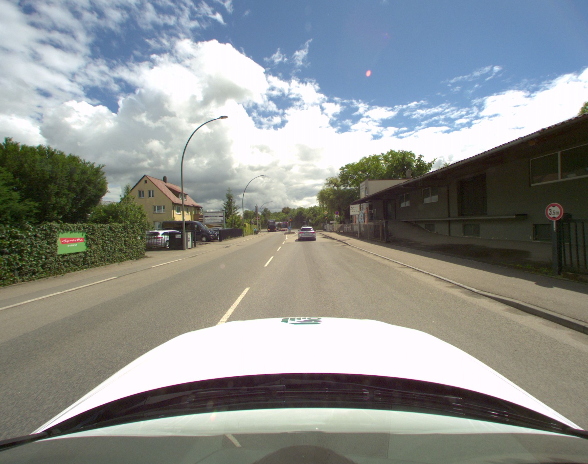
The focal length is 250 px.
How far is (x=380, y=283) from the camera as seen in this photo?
648 cm

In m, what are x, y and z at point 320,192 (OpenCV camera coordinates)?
(5.80, -8.49, 53.41)

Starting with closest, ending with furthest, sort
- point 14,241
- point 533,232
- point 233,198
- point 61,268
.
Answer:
point 14,241 → point 61,268 → point 533,232 → point 233,198

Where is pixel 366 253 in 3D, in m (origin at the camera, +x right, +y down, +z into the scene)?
(3.93, 1.15, 13.31)

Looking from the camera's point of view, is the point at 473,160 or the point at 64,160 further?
the point at 473,160

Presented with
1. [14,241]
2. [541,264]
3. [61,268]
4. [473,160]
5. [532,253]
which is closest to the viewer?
[541,264]

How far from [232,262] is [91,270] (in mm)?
5675

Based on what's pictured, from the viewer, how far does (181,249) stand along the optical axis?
60.8 ft

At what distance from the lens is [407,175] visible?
38683 mm

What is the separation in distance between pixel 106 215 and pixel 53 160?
413 centimetres

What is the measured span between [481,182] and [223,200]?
4143 centimetres

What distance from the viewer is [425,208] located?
2151cm

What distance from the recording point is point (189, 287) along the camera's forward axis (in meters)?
6.54

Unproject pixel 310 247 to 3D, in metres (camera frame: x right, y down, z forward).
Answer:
(1.22, 1.08, 18.16)

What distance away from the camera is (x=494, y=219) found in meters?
13.9

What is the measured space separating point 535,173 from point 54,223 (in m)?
20.4

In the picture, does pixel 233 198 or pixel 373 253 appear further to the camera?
pixel 233 198

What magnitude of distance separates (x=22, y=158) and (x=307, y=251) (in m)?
12.6

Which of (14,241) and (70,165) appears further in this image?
(70,165)

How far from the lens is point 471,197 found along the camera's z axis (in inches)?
630

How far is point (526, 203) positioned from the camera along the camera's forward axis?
38.7 feet

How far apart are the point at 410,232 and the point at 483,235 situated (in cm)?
624

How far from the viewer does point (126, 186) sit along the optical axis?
1322 centimetres
